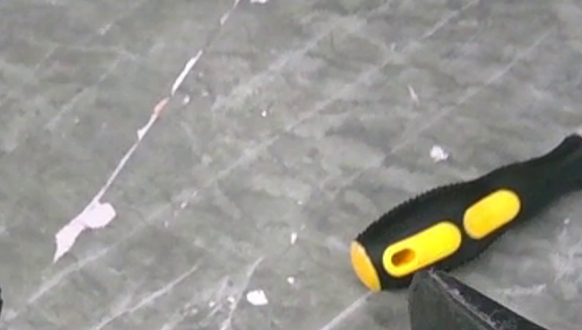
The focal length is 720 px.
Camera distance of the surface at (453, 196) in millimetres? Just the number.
268
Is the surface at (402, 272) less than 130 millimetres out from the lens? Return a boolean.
false
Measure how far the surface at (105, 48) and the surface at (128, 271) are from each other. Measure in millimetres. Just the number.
110
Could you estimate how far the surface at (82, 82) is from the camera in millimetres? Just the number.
333
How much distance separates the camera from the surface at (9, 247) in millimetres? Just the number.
305
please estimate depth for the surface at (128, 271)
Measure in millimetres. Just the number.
295
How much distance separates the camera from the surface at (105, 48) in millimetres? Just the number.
339
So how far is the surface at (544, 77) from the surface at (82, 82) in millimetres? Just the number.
205
